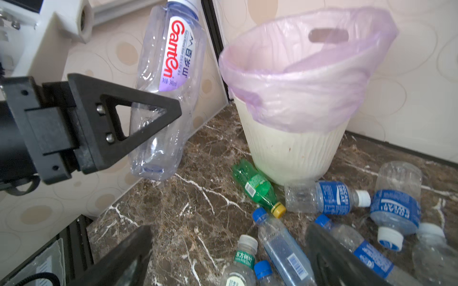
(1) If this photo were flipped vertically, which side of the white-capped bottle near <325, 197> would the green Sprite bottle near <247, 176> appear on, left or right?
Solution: left
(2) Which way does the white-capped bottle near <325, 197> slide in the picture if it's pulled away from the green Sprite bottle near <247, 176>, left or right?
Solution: right
